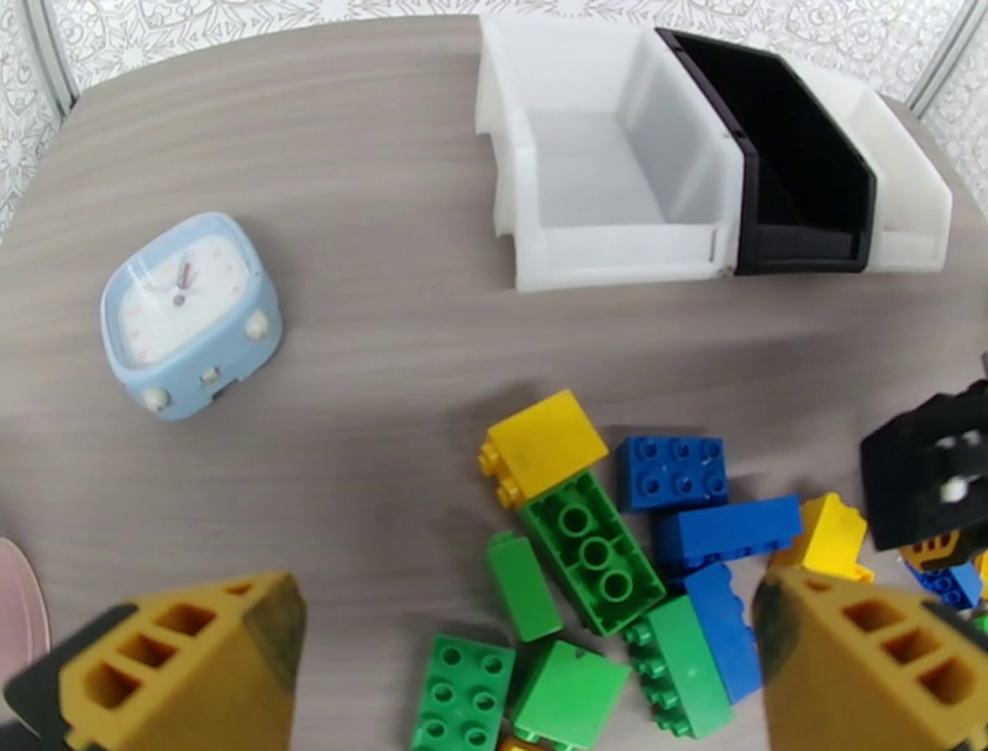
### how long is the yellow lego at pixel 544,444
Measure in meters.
0.049m

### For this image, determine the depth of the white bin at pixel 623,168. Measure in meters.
0.322m

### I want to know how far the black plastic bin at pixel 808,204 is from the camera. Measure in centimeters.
31.8cm

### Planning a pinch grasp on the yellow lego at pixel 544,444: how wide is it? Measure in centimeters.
3.2cm

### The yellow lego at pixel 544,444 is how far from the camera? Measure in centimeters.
20.1cm

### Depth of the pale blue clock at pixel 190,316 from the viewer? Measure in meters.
0.200m

